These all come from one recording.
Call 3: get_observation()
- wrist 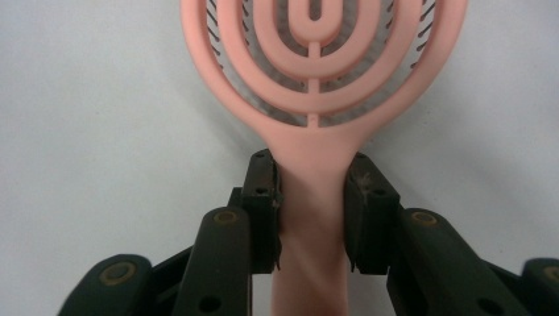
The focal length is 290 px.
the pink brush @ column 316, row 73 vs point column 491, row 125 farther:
point column 491, row 125
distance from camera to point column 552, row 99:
10.3 centimetres
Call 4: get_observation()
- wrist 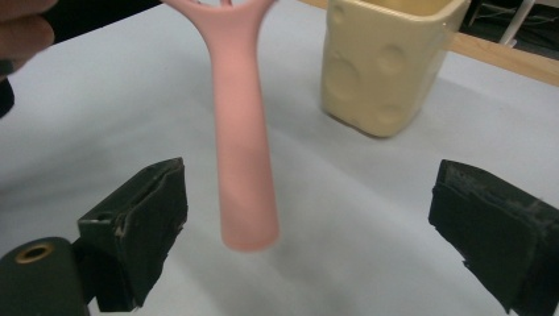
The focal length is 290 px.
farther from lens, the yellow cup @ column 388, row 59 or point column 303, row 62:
point column 303, row 62
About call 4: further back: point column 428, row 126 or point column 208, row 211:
point column 428, row 126
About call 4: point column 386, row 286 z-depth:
17.8 centimetres
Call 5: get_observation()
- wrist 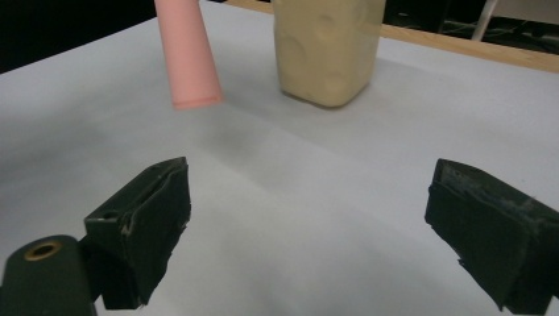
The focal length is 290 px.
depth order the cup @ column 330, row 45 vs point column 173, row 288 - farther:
the cup @ column 330, row 45
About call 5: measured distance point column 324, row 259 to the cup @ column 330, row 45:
16.5 centimetres
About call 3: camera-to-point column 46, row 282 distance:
11.3 centimetres
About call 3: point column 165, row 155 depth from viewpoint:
10.9 centimetres
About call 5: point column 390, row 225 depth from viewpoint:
18.9 centimetres
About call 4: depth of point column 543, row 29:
151.7 centimetres
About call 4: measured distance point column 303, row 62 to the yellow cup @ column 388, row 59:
16.0 centimetres
